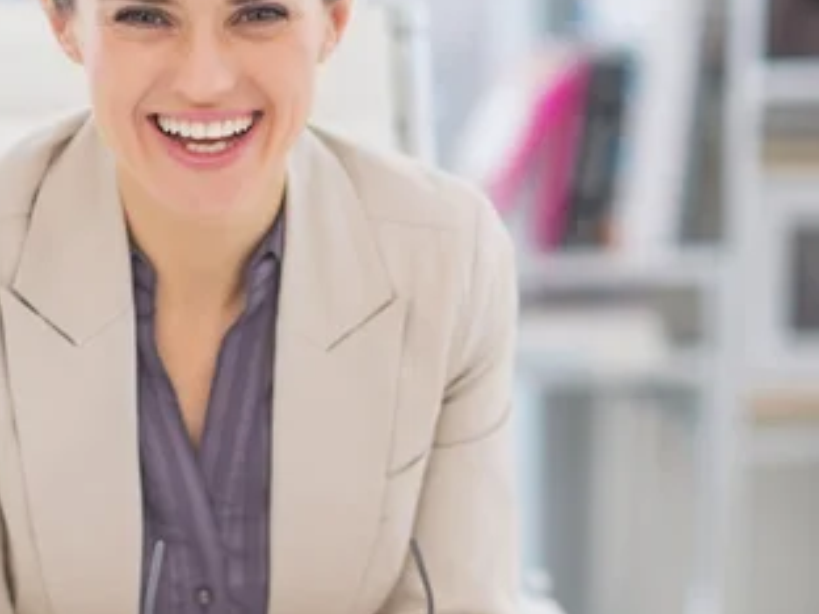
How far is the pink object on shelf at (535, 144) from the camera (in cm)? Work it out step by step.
Edge pixels: (580, 57), (543, 250)
Actual size ≈ 24.7 cm
Apparent size = √((580 - 543)² + (250 - 57)²) = 197 px
Focal length ≈ 2210 px
Depth = focal length · actual size / apparent size = 2210 · 24.7 / 197 = 277.1 cm
